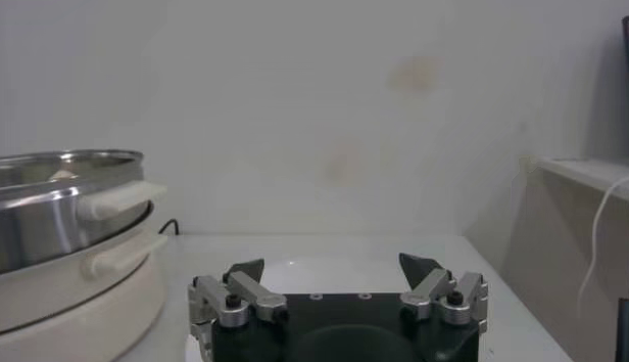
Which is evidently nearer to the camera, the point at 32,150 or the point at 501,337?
the point at 501,337

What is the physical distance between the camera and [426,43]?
61.2 cm

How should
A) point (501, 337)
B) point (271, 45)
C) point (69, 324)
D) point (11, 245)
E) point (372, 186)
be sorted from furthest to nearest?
1. point (372, 186)
2. point (271, 45)
3. point (501, 337)
4. point (69, 324)
5. point (11, 245)

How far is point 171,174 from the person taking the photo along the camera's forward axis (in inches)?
28.11

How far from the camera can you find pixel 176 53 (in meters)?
0.650

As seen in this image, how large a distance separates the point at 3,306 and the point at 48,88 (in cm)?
55.6

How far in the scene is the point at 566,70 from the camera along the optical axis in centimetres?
60.8

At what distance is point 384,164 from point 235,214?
333 mm

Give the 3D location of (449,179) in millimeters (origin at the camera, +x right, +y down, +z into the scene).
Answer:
(273, -3, 675)

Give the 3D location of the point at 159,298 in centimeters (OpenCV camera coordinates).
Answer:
(-21.2, 16.0, 45.8)

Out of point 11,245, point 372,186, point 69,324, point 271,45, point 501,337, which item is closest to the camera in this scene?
point 11,245

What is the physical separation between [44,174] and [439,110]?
67.9 cm

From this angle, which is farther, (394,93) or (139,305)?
(394,93)

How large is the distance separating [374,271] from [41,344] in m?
0.420

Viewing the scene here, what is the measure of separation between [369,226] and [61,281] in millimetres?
530

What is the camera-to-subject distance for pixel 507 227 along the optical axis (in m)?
0.691

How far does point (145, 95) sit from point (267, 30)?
0.910 ft

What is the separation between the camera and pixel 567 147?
0.643m

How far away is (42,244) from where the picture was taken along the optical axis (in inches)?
12.25

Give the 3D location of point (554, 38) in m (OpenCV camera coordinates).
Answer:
(0.431, -0.255, 0.595)

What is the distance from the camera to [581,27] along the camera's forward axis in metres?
0.588

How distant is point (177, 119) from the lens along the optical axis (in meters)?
0.683

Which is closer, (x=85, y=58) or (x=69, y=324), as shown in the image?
(x=69, y=324)
